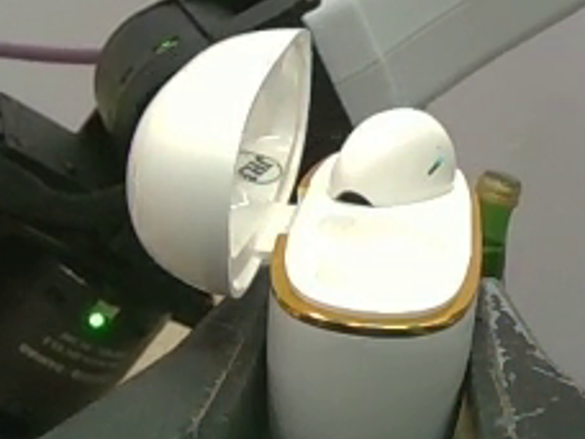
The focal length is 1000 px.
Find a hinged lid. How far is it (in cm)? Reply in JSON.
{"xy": [216, 160], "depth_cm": 11.5}
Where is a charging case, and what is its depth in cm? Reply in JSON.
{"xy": [363, 404], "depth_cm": 10.0}
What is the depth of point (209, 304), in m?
0.305
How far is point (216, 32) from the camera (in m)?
0.280
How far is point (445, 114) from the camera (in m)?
0.809
